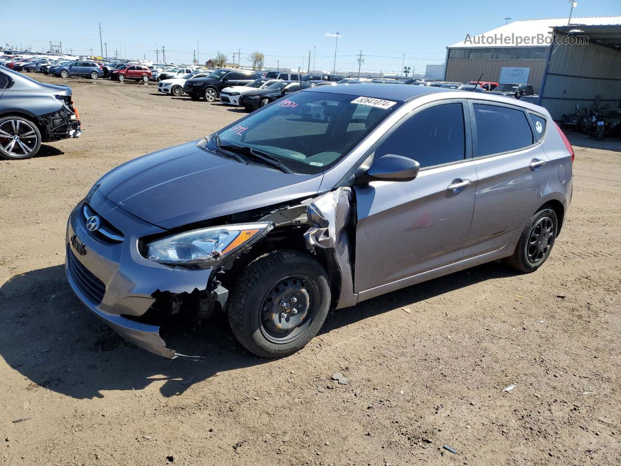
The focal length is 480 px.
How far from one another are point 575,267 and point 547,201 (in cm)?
103

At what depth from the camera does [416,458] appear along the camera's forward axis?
2.48m

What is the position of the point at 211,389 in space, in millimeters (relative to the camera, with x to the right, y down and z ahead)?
(-605, 954, 2908)

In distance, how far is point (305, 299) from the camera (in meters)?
3.19

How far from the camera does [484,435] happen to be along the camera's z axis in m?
2.68

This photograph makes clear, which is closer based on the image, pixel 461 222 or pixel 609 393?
pixel 609 393

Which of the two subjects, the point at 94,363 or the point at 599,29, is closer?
the point at 94,363

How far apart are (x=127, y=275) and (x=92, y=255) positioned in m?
0.37

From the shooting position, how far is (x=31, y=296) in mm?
3752

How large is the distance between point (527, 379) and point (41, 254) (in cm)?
430

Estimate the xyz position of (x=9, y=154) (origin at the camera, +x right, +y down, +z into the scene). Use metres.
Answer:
(-5.23, -1.37, 8.28)

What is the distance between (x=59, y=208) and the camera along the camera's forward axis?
232 inches

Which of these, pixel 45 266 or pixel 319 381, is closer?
pixel 319 381

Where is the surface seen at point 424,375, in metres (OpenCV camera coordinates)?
(0.76, 0.95, 3.18)

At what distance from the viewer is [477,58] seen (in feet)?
152

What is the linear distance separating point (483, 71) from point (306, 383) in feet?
164

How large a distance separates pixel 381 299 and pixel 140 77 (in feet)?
147

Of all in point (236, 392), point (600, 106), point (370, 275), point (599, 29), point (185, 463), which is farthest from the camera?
point (600, 106)

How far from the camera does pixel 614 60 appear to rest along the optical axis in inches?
1026

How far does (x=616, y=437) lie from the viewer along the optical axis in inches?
107

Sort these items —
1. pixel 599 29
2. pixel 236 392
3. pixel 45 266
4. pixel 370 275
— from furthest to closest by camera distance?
1. pixel 599 29
2. pixel 45 266
3. pixel 370 275
4. pixel 236 392

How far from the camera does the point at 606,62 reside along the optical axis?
2548 cm

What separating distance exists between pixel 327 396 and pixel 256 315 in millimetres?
659
